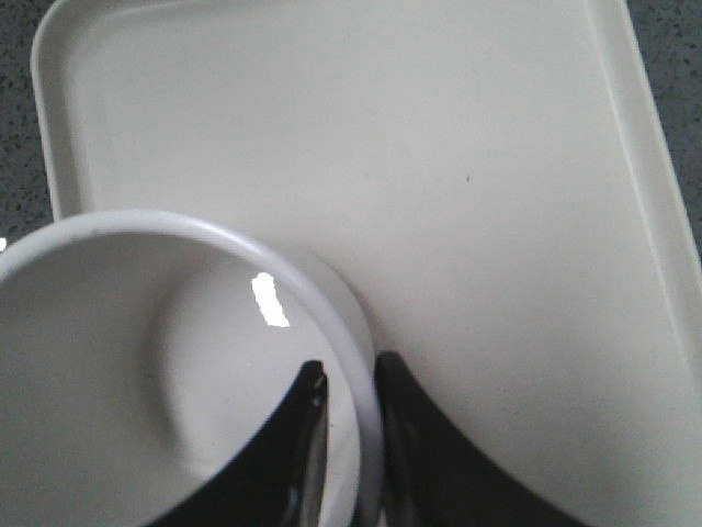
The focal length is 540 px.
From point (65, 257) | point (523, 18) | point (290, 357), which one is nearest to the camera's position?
point (65, 257)

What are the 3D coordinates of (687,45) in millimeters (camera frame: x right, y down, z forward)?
(136, -82, 219)

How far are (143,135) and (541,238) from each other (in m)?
0.155

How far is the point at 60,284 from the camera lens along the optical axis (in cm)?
12.0

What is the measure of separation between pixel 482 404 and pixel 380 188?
0.088 meters

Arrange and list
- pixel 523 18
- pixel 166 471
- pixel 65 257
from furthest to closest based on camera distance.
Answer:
1. pixel 523 18
2. pixel 166 471
3. pixel 65 257

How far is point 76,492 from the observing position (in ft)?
0.437

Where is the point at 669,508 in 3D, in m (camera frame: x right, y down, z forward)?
(0.116, 0.093, 0.196)

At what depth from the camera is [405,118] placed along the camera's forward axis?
209 millimetres

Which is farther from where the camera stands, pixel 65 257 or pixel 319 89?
pixel 319 89

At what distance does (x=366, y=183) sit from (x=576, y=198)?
0.263 feet

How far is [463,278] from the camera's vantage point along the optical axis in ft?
0.666

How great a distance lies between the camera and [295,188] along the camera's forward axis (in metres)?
0.204

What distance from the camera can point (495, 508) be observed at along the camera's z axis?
0.063 m

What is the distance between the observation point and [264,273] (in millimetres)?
192

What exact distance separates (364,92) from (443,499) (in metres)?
0.170

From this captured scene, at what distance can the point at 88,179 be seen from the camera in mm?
202

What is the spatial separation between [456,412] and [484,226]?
0.069 m

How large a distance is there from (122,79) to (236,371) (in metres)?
0.118

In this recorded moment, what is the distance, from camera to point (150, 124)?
0.673 feet

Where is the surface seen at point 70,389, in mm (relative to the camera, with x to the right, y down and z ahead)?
(-73, 37, 144)

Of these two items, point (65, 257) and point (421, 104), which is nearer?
point (65, 257)

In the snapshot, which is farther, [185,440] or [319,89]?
[319,89]
